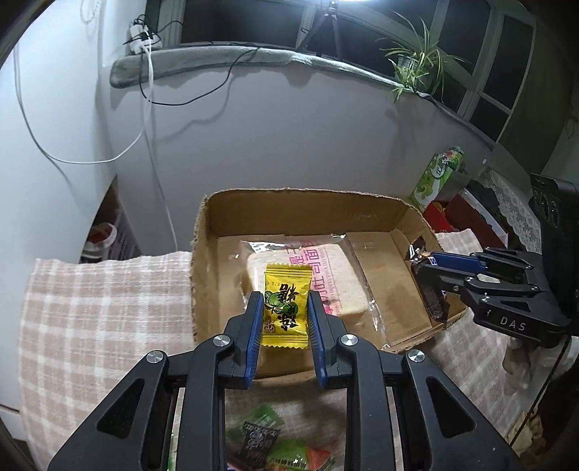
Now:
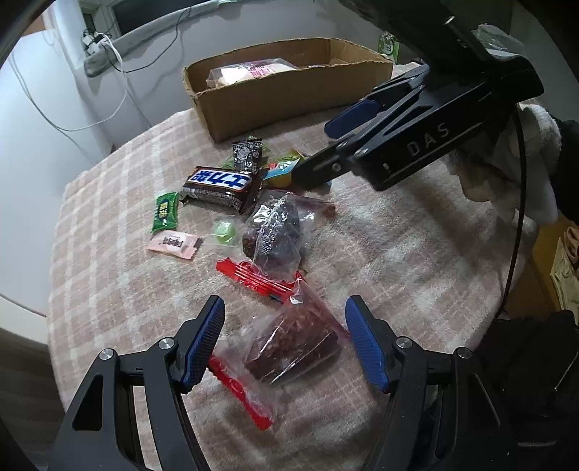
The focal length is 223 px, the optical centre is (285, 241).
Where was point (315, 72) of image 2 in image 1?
hidden
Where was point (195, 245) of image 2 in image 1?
out of view
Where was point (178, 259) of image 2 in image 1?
out of view
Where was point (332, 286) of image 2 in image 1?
out of view
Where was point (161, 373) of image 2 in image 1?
on the gripper
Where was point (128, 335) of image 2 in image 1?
out of view
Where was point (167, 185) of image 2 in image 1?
hidden
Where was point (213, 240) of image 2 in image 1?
out of view
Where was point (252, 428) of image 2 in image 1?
out of view
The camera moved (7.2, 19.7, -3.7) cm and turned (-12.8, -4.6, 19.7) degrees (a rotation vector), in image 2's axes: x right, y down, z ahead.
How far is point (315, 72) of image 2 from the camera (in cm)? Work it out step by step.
In image 1: hidden, so can't triangulate
Estimated depth ≈ 17.9 cm
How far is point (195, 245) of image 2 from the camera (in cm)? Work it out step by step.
In image 1: out of view, so can't triangulate
Estimated depth ≈ 15.7 cm
